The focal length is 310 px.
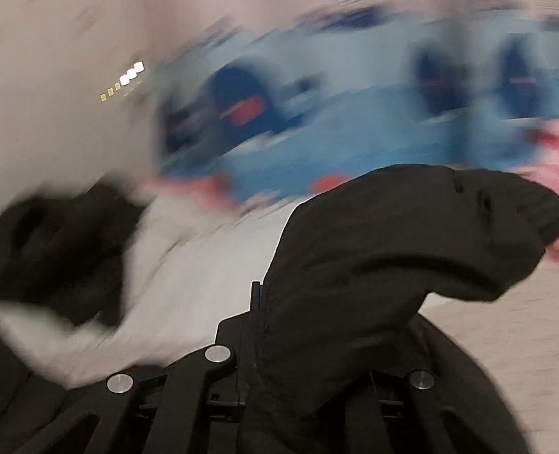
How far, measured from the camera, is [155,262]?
0.681 metres

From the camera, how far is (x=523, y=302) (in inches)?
14.47

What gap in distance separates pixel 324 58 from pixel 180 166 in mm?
551

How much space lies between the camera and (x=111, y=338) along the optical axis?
513mm

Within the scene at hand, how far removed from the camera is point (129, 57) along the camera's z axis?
0.881 m

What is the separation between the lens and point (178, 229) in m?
0.756

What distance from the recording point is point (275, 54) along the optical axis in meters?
0.715

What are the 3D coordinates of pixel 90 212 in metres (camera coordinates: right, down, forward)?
(-0.389, -0.026, 0.560)

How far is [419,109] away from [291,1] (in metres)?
0.442

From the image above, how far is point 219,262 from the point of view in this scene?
647 mm

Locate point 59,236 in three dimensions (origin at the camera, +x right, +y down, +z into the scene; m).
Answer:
(-0.413, 0.022, 0.486)

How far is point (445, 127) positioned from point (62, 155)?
1.261m

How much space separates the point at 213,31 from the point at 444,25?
2.086 feet

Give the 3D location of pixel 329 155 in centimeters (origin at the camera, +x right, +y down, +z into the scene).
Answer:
(13.4, -18.6, 80.4)

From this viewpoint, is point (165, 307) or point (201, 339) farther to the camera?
point (165, 307)

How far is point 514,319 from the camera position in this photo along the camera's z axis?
350 millimetres

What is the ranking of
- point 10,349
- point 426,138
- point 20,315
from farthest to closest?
1. point 426,138
2. point 20,315
3. point 10,349

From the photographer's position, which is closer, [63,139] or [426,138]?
[426,138]

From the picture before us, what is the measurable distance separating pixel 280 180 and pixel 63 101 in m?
0.867

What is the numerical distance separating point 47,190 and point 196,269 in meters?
0.418

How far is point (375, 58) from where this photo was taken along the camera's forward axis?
2.282ft

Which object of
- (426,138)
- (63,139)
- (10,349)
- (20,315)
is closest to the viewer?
(10,349)

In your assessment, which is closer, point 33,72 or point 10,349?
point 10,349
